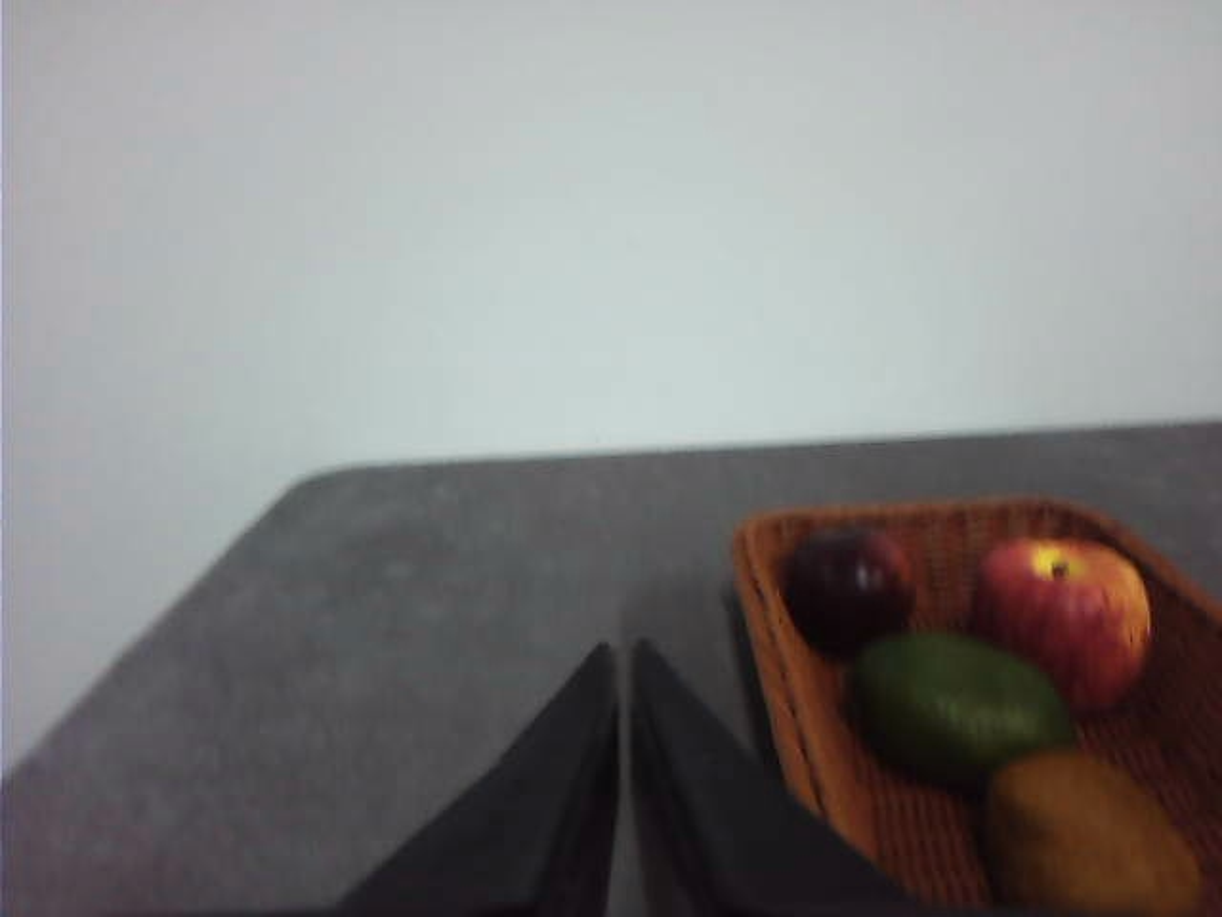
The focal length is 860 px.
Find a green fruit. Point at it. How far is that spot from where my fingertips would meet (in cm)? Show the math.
Where the fingertips would meet: pixel (632, 668), depth ≈ 12.3 cm
Green fruit: pixel (953, 703), depth ≈ 32.3 cm
Forward = object depth - fingertip depth = 32.3 - 12.3 = 20.0 cm
Right of the fingertips ≈ 12.1 cm
Down from the fingertips ≈ 6.1 cm
Total distance = √(forward² + right² + down²) = √(20.0² + 12.1² + 6.1²) = 24.2 cm
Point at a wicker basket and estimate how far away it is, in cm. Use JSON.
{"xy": [802, 707], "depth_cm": 31.4}
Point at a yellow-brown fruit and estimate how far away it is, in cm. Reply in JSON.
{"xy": [1081, 831], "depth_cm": 25.9}
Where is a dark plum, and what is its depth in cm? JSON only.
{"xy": [850, 585], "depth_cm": 40.6}
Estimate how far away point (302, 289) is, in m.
0.699
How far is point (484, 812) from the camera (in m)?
0.080
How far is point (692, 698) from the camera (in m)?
0.104
